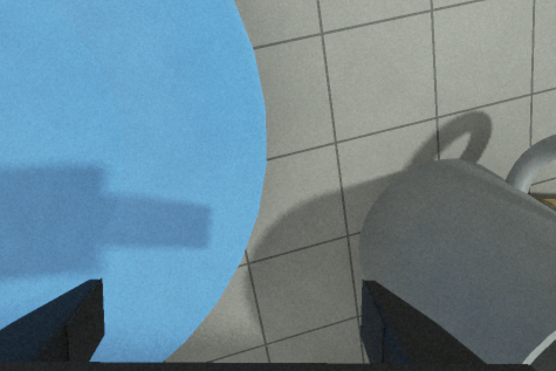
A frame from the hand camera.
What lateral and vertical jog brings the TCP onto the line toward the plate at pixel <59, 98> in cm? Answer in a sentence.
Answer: Slide 6.8 centimeters to the left and 5.7 centimeters up.
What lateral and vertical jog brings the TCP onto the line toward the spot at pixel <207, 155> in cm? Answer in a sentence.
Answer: Slide 1.3 centimeters to the left and 3.4 centimeters up.
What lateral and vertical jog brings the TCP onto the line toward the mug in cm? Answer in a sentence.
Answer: Slide 9.2 centimeters to the right and 0.4 centimeters up.
